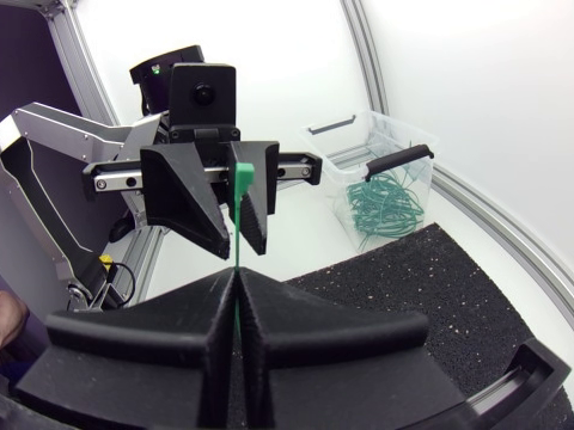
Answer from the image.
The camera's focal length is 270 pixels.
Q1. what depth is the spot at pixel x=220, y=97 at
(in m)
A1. Roughly 0.168 metres

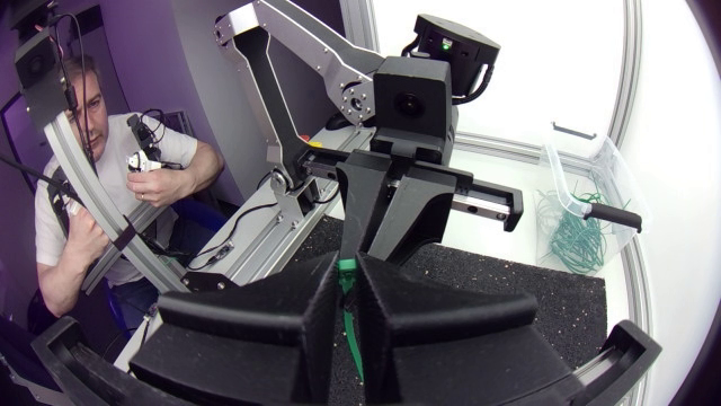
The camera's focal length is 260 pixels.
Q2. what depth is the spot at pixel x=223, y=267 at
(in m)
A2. Roughly 0.463 metres

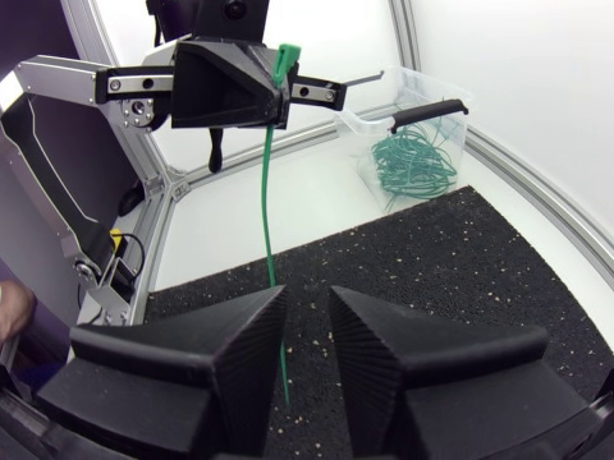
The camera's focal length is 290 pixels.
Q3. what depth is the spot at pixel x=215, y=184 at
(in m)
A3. Roughly 0.708 metres

